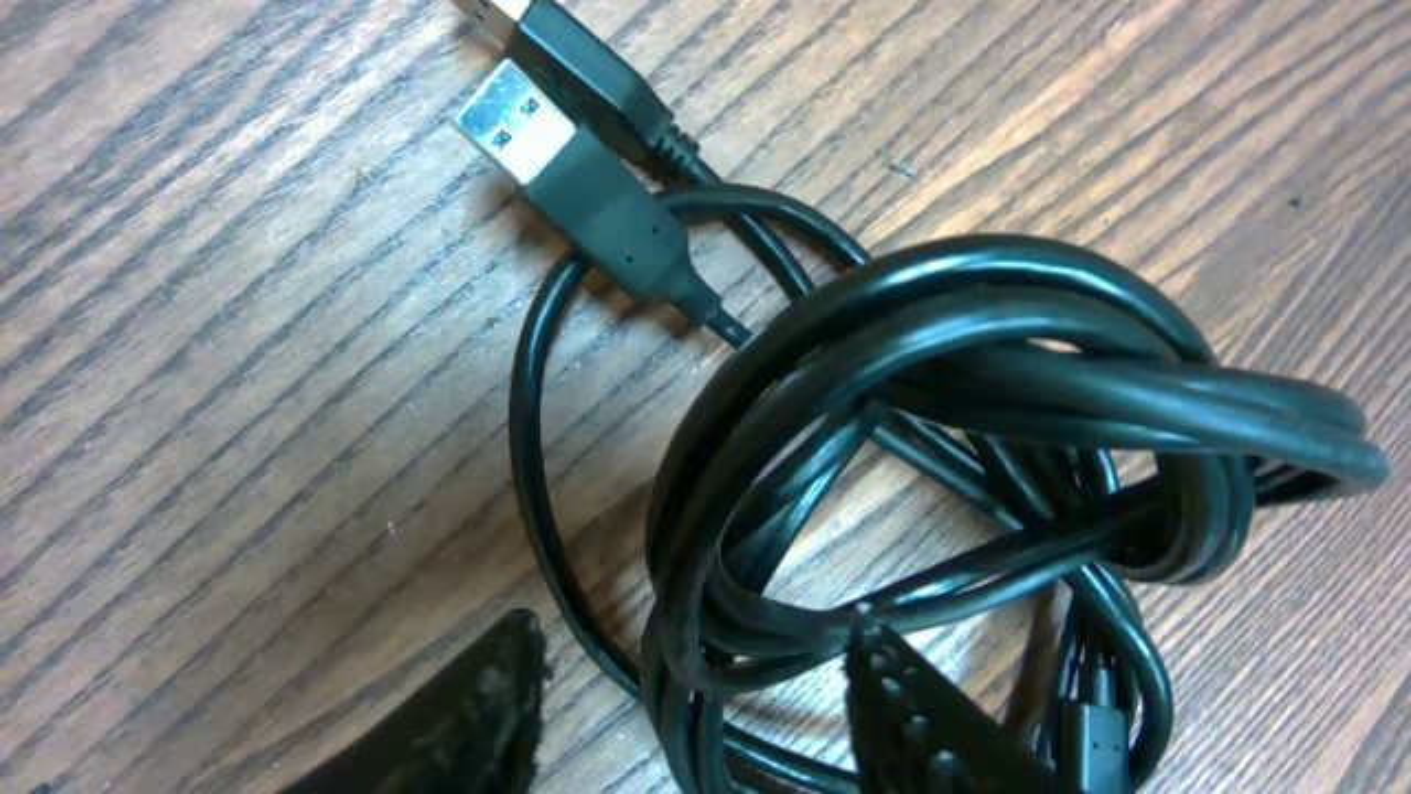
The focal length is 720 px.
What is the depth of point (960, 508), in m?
0.15
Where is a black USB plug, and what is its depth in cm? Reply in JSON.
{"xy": [569, 175], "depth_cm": 10.4}
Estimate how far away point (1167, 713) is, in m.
0.13
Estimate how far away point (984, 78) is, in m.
0.15
